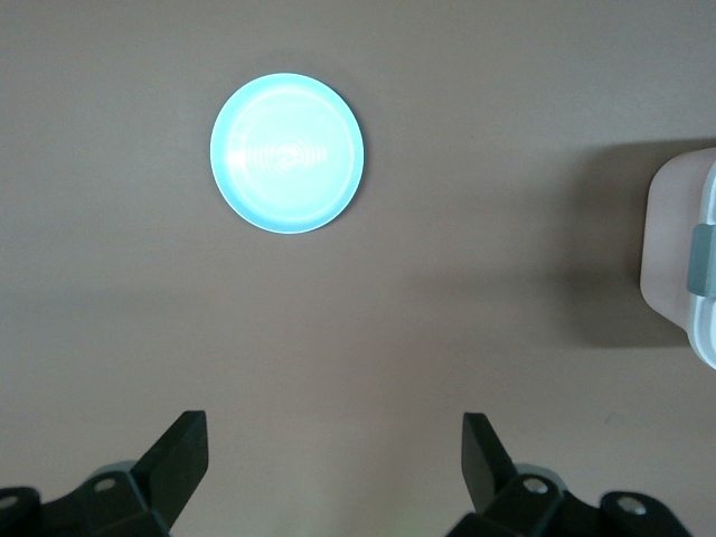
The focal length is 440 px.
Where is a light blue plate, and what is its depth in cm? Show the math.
Position in the image: (286, 140)
Edge pixels: (286, 74), (286, 233)
Size in pixels = 233 − 74 = 159 px
True size ≈ 18.5 cm
Depth = focal length × true size ÷ size in pixels = 440 × 18.5 ÷ 159 = 51.2 cm
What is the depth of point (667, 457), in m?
0.595
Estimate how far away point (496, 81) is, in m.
0.499
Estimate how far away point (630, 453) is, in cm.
59.7
